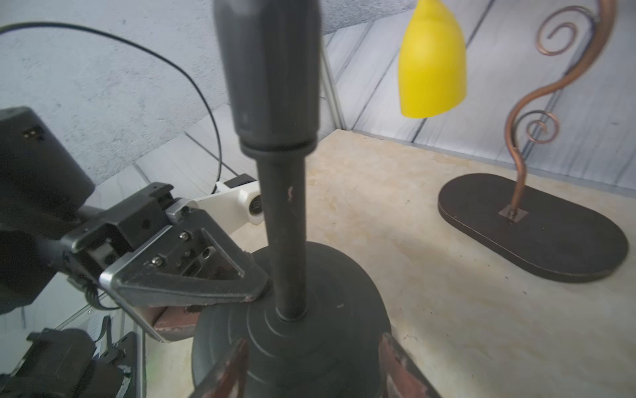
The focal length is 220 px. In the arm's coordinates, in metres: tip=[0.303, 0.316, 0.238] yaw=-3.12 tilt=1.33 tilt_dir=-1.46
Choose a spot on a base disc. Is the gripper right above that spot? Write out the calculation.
Base disc: at (312, 357)
Going straight down, the gripper lands at: (332, 360)
Error right in the image ≈ -0.010 m
Error up in the image ≈ 0.001 m
Image right, in the arm's axes = (cos(yaw), sin(yaw)) = (cos(-3.12), sin(-3.12)) = (-1.000, -0.022)
Image up, in the arm's axes = (-sin(yaw), cos(yaw)) = (0.022, -1.000)
Move = error right × image right + error up × image up = -0.010 × (-1.000, -0.022) + 0.001 × (0.022, -1.000) = (0.010, -0.001) m
New position = tip + move = (0.303, 0.316) + (0.010, -0.001) = (0.313, 0.315) m
Distance to move = √(0.010² + (-0.001)²) = 0.010 m
Lined up (within 0.02 m)? 0.010 < 0.02, so yes
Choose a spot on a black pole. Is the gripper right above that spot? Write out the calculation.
Black pole: at (268, 32)
Going straight down, the gripper lands at: (332, 360)
Error right in the image ≈ 0.022 m, ignoring height (the point only appears left of the landing spot because of the viewpoint)
Error up in the image ≈ 0.019 m
Image right, in the arm's axes = (cos(yaw), sin(yaw)) = (cos(-3.12), sin(-3.12)) = (-1.000, -0.022)
Image up, in the arm's axes = (-sin(yaw), cos(yaw)) = (0.022, -1.000)
Move = error right × image right + error up × image up = 0.022 × (-1.000, -0.022) + 0.019 × (0.022, -1.000) = (-0.022, -0.019) m
New position = tip + move = (0.303, 0.316) + (-0.022, -0.019) = (0.281, 0.297) m
Distance to move = √((-0.022)² + (-0.019)²) = 0.029 m
Lined up (within 0.02 m)? 0.029 ≥ 0.02, so no
